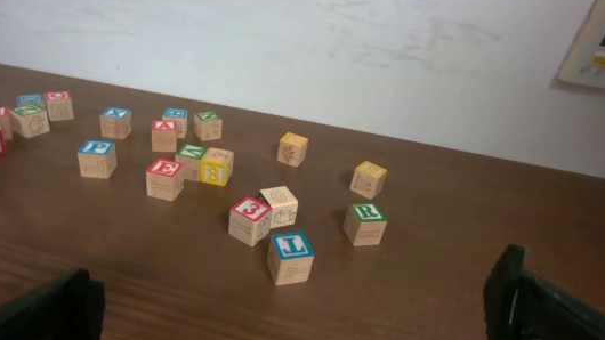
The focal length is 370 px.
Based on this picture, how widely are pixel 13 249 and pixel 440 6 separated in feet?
1.866

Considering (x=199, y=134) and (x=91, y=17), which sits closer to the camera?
(x=199, y=134)

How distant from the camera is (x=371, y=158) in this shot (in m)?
0.555

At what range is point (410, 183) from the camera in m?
0.511

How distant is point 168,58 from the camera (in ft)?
1.948

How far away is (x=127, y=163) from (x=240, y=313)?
244 millimetres

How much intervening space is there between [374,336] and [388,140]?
37.8 cm

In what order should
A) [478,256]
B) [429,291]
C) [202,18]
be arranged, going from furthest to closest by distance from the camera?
[202,18]
[478,256]
[429,291]

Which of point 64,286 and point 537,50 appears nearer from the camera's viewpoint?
point 64,286

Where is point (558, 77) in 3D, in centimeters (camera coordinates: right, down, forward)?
(36.7, -13.4, 54.9)

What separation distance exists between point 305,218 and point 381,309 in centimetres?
12.4

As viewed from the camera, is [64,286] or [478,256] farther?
[478,256]

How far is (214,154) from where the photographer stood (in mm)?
420

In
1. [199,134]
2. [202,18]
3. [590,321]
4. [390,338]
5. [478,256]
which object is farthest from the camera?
[202,18]

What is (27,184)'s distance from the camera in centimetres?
36.6

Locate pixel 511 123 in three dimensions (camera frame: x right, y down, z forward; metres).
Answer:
(0.325, -0.073, 0.596)

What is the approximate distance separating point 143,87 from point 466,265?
21.94 inches

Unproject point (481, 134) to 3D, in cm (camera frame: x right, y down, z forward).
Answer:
(28.5, -5.8, 61.0)

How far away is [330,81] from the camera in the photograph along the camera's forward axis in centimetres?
58.9

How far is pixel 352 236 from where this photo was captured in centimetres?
38.1

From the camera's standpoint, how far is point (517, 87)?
564 millimetres

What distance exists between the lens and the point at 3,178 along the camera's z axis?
0.366 metres

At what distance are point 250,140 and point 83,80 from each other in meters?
0.341
